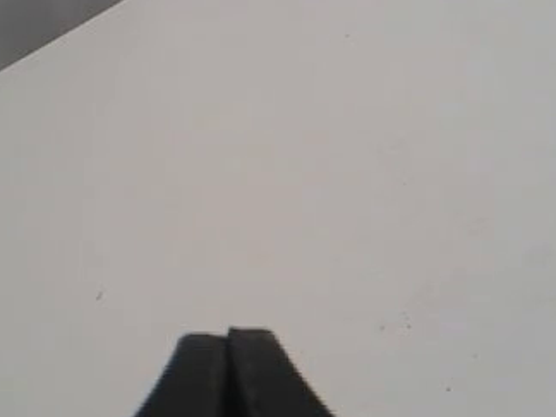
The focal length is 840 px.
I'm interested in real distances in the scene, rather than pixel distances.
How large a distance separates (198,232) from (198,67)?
14.5 centimetres

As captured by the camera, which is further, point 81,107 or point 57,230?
point 81,107

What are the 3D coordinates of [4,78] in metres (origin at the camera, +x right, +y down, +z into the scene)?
(-0.197, -0.094, 0.596)

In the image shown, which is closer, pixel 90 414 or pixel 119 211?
pixel 90 414

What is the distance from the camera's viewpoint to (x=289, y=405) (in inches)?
3.69

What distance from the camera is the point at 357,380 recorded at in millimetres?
308

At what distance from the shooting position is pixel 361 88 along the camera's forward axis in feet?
1.418

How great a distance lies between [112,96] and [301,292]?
23.1cm

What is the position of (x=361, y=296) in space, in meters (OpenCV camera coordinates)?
(0.033, 0.034, 0.336)

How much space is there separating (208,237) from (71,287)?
74mm

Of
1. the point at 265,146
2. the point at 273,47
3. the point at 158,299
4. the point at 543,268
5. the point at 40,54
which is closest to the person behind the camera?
the point at 543,268

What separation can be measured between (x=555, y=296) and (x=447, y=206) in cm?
6.4

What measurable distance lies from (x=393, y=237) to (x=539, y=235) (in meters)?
0.057

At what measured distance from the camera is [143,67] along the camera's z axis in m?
0.534

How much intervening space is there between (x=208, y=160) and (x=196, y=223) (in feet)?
0.151

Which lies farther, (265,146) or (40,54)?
(40,54)

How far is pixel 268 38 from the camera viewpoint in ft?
1.651

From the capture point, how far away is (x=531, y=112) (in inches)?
14.60

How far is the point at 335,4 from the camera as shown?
0.502m

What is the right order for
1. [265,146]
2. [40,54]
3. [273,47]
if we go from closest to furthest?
1. [265,146]
2. [273,47]
3. [40,54]

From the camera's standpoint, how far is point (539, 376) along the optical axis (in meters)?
0.282

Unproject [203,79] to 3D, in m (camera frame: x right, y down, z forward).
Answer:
(-0.044, -0.076, 0.497)

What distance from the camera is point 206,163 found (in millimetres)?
437
